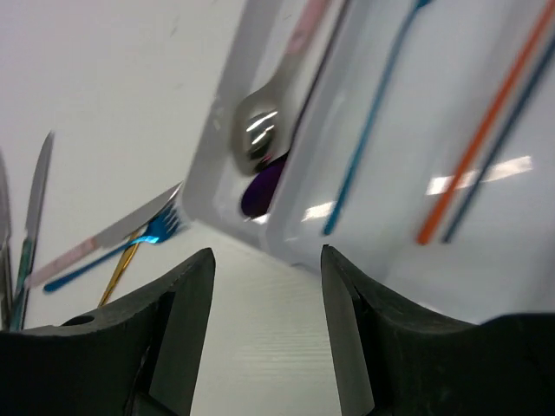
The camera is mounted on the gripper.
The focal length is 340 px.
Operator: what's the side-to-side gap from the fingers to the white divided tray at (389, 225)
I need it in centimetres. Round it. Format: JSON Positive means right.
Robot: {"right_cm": 8}
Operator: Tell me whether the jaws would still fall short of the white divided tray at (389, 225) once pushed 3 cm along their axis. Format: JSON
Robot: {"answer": true}
